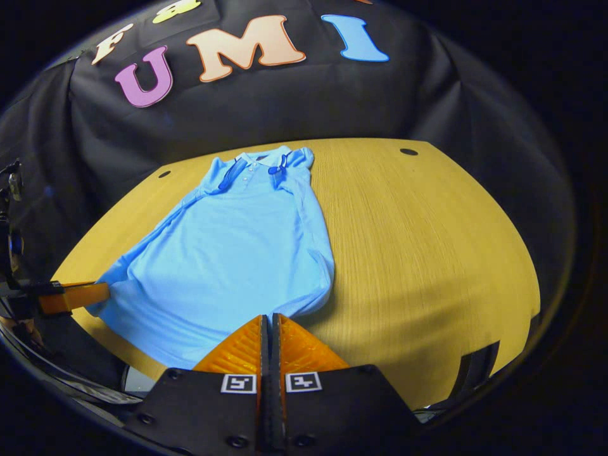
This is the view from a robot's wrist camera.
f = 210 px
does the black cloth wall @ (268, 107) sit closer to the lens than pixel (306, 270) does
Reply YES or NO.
NO
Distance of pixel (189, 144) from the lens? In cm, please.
approx. 61.9 centimetres
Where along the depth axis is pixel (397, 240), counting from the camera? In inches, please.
approx. 10.7 inches
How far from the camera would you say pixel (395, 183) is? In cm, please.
approx. 38.5 centimetres
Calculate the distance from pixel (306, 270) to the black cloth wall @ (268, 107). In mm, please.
approx. 593 millimetres
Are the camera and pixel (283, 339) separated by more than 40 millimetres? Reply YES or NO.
YES
